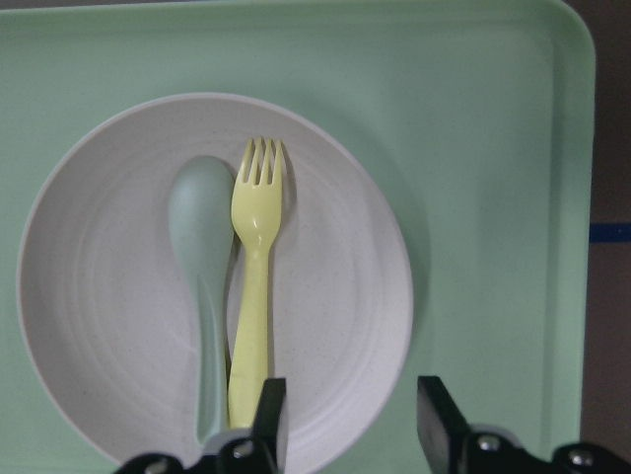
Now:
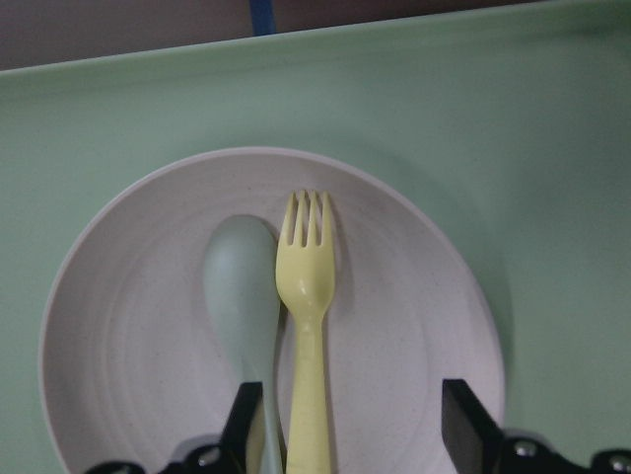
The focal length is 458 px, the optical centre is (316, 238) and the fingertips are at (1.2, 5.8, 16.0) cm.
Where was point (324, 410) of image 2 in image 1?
[265, 329]
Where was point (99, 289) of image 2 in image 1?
[74, 212]
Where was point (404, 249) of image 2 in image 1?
[343, 196]
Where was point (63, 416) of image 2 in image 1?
[36, 323]
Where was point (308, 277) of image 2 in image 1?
[259, 213]
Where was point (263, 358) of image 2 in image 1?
[216, 282]
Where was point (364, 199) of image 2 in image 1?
[312, 149]
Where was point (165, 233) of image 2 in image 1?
[137, 167]
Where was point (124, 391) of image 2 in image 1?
[92, 306]
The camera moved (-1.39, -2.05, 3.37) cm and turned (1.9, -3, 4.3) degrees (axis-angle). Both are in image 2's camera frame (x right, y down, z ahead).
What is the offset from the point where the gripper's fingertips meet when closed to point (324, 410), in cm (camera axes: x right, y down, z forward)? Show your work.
In image 1: (265, 329)
Lens distortion: small
Without the rotation = (265, 329) rotated by (-1.9, 3, -4.3) degrees = (296, 347)
Shift in y = 347 - 410 = -63 px
Pixels from centre = 347 - 238 = 109 px
Depth = (focal length * move down - pixels from centre * move ahead) / shift = (458 * (-2.05) - 109 * 3.37) / (-63) = (-938.9 - 367.33) / (-63) = -1306.23 / (-63) = 20.7 cm
Right of the camera = (x - centre x) * depth / focal length = (324 - 316) * 20.7 / 458 = 0.4 cm
Down from the camera = (y - centre y) * depth / focal length = (410 - 238) * 20.7 / 458 = 7.8 cm
From the fingertips = (right, down, depth) - fingertips = (0.4, 7.8, 20.7) - (1.2, 5.8, 16.0) = (-0.8, 2.0, 4.7) cm
Would the fingertips close on that exact spot? no
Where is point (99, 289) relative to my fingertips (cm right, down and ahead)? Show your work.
In image 1: (74, 212)
Lens distortion: small
Without the rotation = (74, 212) rotated by (-1.9, 3, -4.3) degrees = (103, 245)
Shift in y = 245 - 289 = -44 px
Pixels from centre = 245 - 238 = 7 px
Depth = (focal length * move down - pixels from centre * move ahead) / shift = (458 * (-2.05) - 7 * 3.37) / (-44) = (-938.9 - 23.59) / (-44) = -962.49 / (-44) = 21.9 cm
Right of the camera = (x - centre x) * depth / focal length = (99 - 316) * 21.9 / 458 = -10.4 cm
Down from the camera = (y - centre y) * depth / focal length = (289 - 238) * 21.9 / 458 = 2.4 cm
From the fingertips = (right, down, depth) - fingertips = (-10.4, 2.4, 21.9) - (1.2, 5.8, 16.0) = (-11.6, -3.4, 5.9) cm
Would the fingertips close on that exact spot? no
